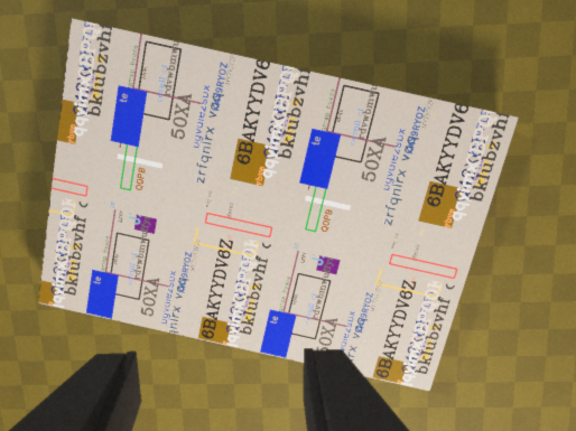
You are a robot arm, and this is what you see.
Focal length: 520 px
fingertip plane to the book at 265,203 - 141mm
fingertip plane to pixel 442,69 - 161mm
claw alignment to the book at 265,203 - 12mm to the right / 0mm up
